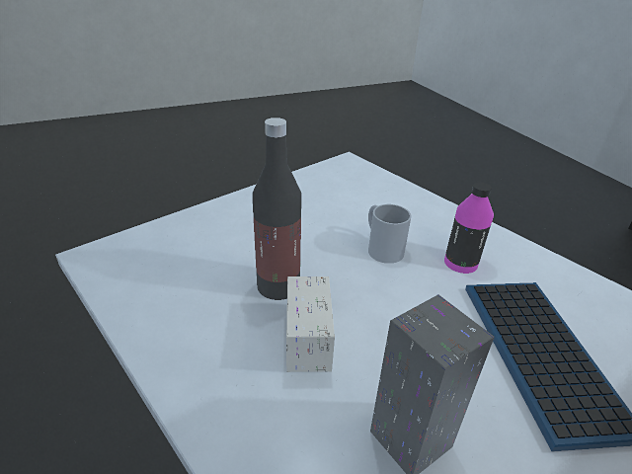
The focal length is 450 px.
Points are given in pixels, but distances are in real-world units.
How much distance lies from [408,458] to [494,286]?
1.261 ft

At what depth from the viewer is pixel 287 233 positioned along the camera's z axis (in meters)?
0.70

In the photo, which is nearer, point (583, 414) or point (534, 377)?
point (583, 414)

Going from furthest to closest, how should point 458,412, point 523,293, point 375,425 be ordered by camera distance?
1. point 523,293
2. point 375,425
3. point 458,412

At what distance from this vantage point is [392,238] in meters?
0.83

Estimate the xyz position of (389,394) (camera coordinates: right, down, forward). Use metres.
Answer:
(0.083, 0.177, 0.509)

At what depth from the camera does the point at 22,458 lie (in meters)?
1.39

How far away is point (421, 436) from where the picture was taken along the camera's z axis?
1.583 ft

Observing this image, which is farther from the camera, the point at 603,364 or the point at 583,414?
the point at 603,364

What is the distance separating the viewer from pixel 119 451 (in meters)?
1.42

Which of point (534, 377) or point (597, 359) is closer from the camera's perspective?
point (534, 377)

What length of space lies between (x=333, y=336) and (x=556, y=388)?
316mm

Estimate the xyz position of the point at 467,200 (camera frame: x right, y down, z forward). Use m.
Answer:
(0.265, -0.063, 0.791)

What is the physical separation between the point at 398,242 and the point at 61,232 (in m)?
2.13

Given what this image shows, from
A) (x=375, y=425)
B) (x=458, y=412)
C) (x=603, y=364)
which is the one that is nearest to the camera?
(x=458, y=412)

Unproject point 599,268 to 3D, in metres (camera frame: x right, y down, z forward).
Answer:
(1.427, 0.156, 2.272)

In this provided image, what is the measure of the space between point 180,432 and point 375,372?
275mm

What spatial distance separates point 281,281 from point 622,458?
515 mm

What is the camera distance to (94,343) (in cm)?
177.0

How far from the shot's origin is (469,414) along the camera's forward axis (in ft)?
1.98

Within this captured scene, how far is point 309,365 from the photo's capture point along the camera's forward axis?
0.64m

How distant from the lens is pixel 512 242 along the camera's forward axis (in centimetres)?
93.4

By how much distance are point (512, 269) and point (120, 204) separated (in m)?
2.31
